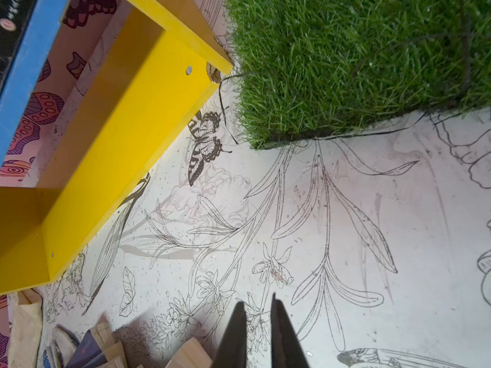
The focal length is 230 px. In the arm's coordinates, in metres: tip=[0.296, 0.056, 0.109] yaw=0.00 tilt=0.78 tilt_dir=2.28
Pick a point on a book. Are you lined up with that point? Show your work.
Book: pixel (6, 7)
Where the gripper would land, going straight down: (323, 263)
Error right in the image: about -0.124 m
Error up in the image: about 0.146 m
Image right, in the arm's axes = (cos(yaw), sin(yaw)) = (cos(0.00), sin(0.00)) = (1.000, 0.000)
Image up, in the arm's axes = (-sin(yaw), cos(yaw)) = (0.000, 1.000)
Move = error right * image right + error up * image up = -0.124 * (1.000, 0.000) + 0.146 * (0.000, 1.000) = (-0.124, 0.146) m
New position = tip + move = (0.296, 0.056) + (-0.124, 0.146) = (0.172, 0.202) m
Distance to move = sqrt((-0.124)^2 + 0.146^2) = 0.192 m
Lined up (within 0.02 m)? 0.192 >= 0.02, so no
